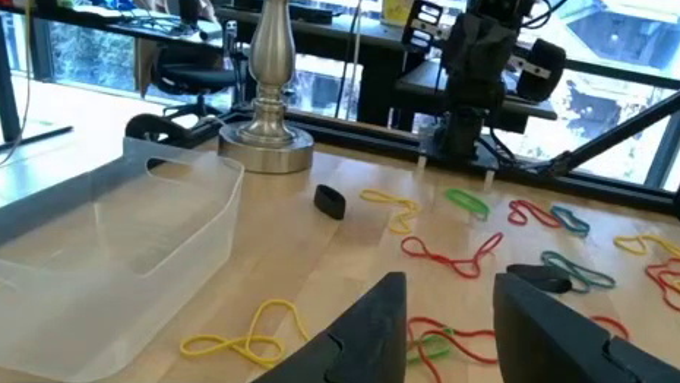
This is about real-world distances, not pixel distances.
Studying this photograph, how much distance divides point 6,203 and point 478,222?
0.46m

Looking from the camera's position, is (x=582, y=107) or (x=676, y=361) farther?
(x=582, y=107)

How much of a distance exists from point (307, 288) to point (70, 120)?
3058mm

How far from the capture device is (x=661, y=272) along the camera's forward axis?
49.6cm

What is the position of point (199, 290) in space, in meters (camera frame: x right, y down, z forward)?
(-0.107, 0.077, 0.378)

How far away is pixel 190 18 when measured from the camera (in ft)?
7.47

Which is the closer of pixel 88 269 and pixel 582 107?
pixel 88 269

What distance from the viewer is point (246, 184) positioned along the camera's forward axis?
0.58 m

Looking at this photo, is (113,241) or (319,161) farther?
(319,161)

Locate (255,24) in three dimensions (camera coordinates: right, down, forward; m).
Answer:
(-0.187, -0.377, 1.114)

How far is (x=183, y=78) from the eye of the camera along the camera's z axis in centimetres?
264.8

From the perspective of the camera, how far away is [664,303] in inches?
17.18

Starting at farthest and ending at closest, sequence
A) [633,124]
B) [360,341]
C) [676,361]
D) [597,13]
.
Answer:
[597,13], [633,124], [676,361], [360,341]

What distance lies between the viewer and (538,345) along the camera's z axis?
0.243 feet

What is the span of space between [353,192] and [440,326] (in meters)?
0.26

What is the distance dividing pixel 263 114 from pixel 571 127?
8.736ft

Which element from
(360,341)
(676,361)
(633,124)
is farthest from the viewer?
(633,124)

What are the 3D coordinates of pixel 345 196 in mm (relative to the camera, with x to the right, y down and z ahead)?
(9, 7, 583)

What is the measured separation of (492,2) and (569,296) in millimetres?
350

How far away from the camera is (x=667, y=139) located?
7.873 ft

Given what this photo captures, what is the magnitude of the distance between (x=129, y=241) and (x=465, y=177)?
0.47 m

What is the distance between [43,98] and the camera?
3.28 m

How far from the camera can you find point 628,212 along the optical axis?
2.159 ft
